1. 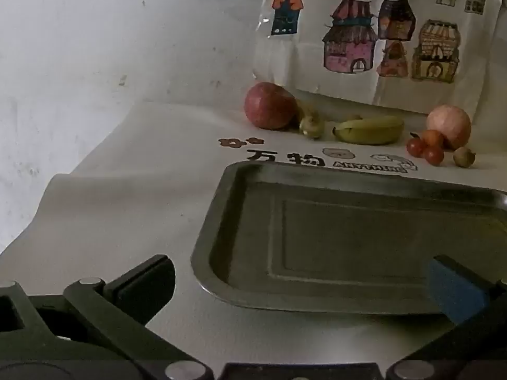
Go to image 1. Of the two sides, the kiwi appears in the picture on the right.
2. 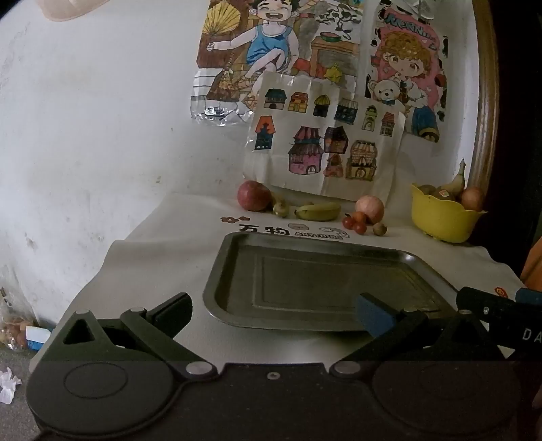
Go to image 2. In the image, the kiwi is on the right.
